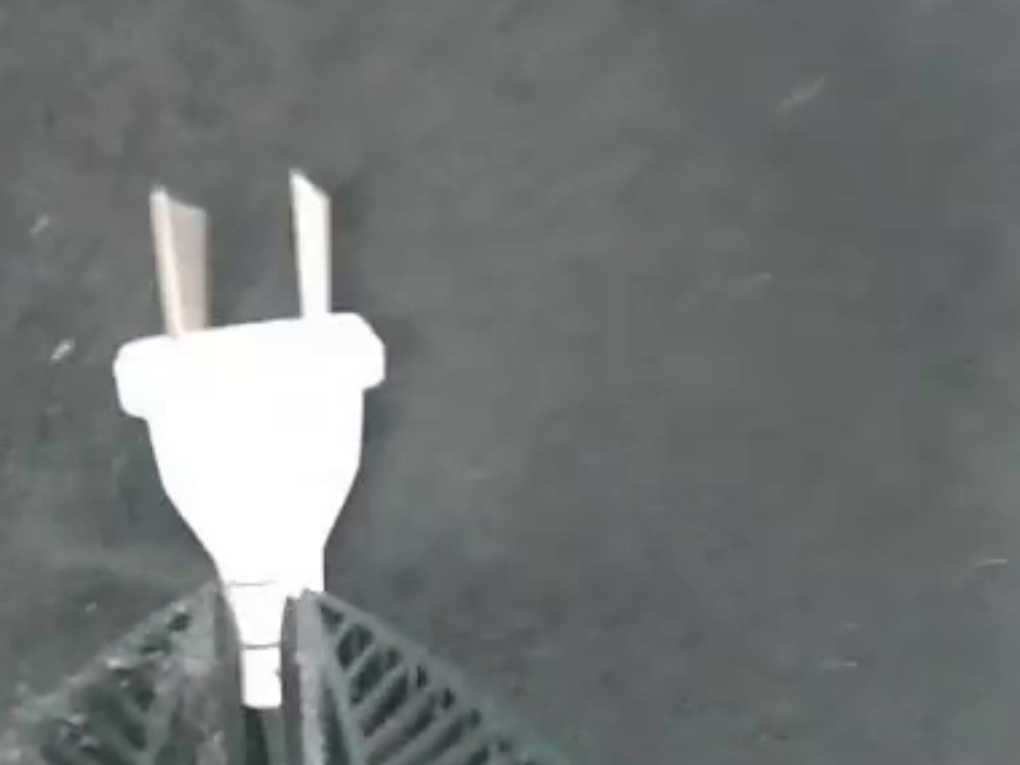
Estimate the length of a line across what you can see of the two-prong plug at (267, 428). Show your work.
True size: about 2.5 cm
Opposite edges: (159, 469), (377, 387)
Apparent size = sqrt((377 - 159)^2 + (469 - 387)^2) = 233 px
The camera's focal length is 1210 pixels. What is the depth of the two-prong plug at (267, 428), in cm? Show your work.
Depth = focal length * true size / apparent size = 1210 * 2.5 / 233 = 13.0 cm
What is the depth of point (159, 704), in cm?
10.7
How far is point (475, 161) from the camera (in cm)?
12.9
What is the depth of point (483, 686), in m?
0.140
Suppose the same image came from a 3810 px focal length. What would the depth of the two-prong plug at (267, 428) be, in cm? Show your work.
Depth = focal length * true size / apparent size = 3810 * 2.5 / 233 = 40.9 cm
